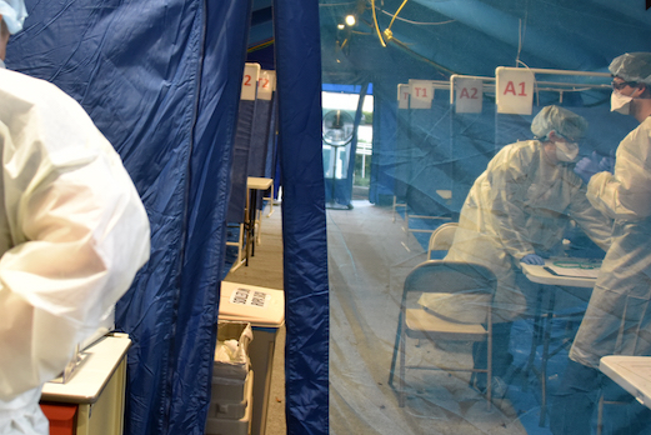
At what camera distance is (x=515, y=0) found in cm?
197

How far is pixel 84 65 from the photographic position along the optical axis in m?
1.83

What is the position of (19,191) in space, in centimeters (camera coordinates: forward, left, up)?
(90, 40, 3)

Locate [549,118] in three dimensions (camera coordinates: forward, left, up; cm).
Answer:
(199, -59, 27)

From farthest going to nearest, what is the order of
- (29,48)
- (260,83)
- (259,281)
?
1. (259,281)
2. (260,83)
3. (29,48)

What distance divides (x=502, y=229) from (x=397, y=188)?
0.99 ft

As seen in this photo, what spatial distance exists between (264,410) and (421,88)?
45.3 inches

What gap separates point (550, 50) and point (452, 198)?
467mm

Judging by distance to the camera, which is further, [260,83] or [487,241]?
[260,83]

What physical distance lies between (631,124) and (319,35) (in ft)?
2.84

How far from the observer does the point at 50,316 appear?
0.84m

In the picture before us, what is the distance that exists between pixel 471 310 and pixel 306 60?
0.81 m

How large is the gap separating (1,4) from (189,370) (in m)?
1.12

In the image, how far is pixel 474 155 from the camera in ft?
6.57

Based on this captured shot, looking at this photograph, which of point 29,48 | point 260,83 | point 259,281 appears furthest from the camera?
point 259,281

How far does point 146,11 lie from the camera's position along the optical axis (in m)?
1.84

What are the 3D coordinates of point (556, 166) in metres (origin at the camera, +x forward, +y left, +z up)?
(2.02, -0.61, 0.14)

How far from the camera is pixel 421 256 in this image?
2.02m

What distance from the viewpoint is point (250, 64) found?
8.86 feet

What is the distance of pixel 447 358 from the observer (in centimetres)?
204

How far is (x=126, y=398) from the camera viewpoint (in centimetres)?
188

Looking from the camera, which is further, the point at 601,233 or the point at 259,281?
the point at 259,281

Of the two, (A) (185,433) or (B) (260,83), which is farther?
(B) (260,83)
